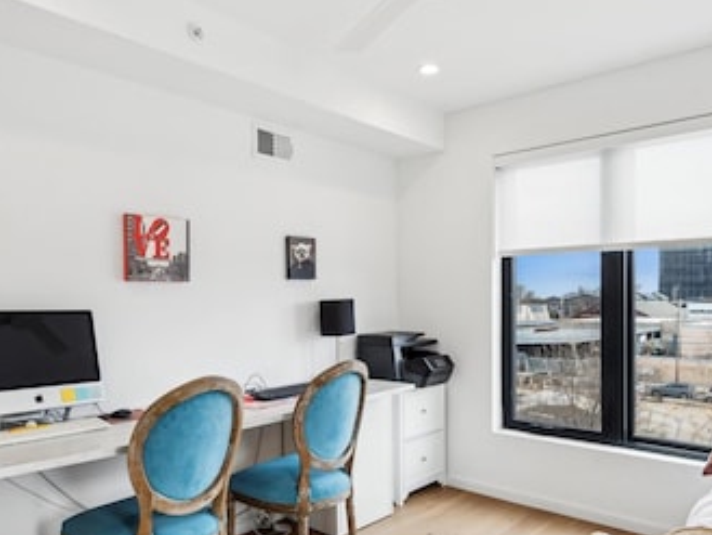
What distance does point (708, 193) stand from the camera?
114 inches

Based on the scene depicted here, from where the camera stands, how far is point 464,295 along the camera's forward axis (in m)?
3.85

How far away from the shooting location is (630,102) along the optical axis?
3.16 metres

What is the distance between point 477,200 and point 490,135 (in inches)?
16.8

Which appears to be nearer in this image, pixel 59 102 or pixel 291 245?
pixel 59 102

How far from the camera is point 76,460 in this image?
199 cm

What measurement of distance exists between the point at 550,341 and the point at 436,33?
196cm

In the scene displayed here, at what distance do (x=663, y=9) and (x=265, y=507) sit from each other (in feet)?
9.36

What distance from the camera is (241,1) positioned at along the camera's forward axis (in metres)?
2.64

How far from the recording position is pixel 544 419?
3587 millimetres

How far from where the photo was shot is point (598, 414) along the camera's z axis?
10.9 feet

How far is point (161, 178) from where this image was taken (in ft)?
9.77

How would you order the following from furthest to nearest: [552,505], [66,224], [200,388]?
[552,505] > [66,224] > [200,388]

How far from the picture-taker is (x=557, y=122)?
3458 millimetres

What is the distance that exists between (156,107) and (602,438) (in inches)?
120

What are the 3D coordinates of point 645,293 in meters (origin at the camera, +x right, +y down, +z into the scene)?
(1.67, 0.16, 3.17)

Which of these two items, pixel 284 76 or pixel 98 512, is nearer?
pixel 98 512

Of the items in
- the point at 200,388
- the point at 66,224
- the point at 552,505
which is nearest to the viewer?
the point at 200,388

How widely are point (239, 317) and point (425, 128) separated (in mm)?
1742

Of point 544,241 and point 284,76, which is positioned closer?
point 284,76

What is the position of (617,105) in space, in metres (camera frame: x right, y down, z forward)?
(1.49, -0.90, 3.21)

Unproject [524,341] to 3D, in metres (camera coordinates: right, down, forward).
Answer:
(1.13, 0.50, 3.72)

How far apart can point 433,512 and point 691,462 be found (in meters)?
1.47
